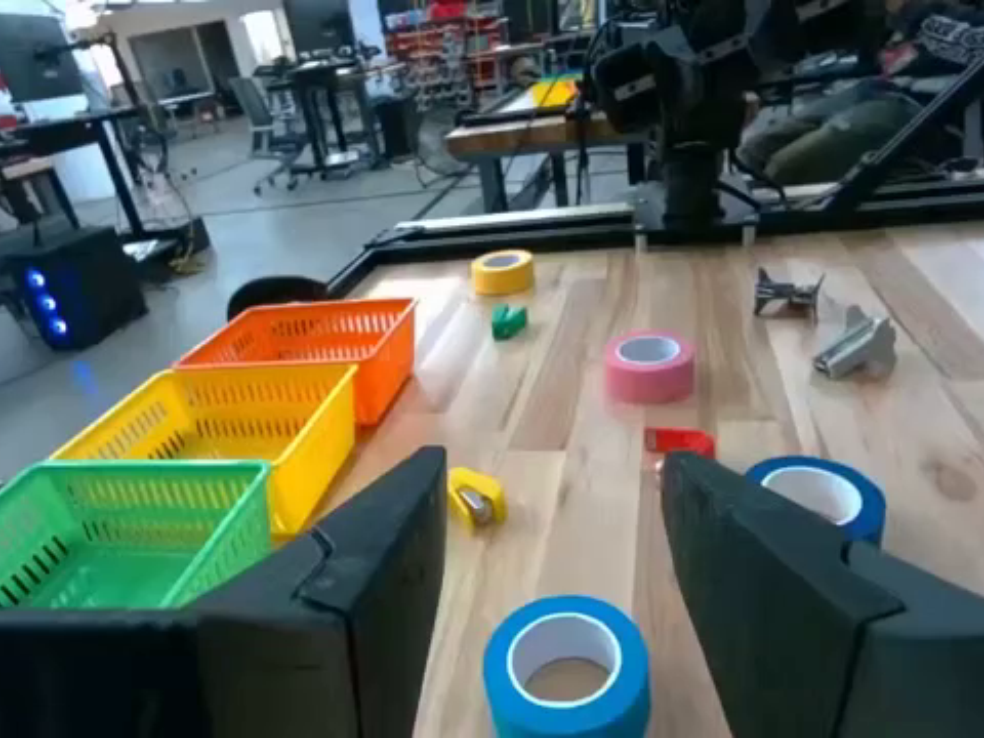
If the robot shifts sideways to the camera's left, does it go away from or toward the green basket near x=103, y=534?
toward
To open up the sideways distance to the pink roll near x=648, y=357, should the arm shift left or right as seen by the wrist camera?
left
